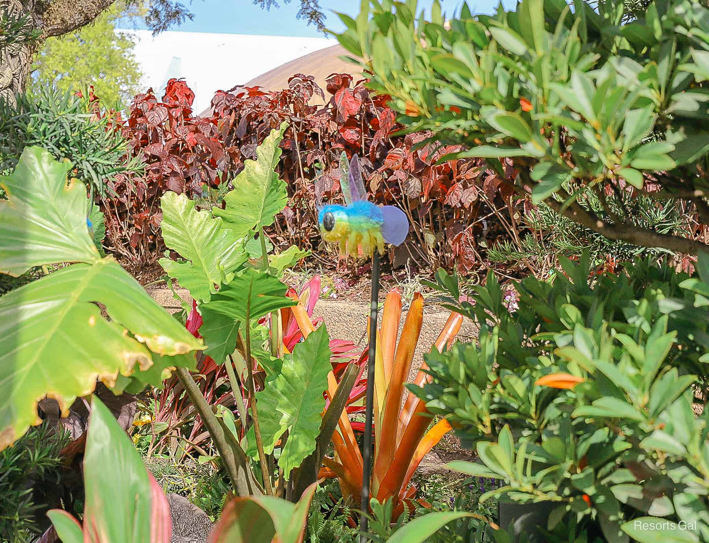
In camera coordinates, the red foliage shrub at (x=305, y=167) has a depth of 4.22 m.
In camera coordinates, the blue and yellow insect figure at (x=360, y=216) has a depth of 1.77 m.
In camera coordinates, the large tropical leaf at (x=296, y=401) has a depth of 2.07 m.
In camera coordinates, point (x=328, y=103) has a depth of 4.08 m.
In camera coordinates, point (x=534, y=40) has a depth of 1.34 m.
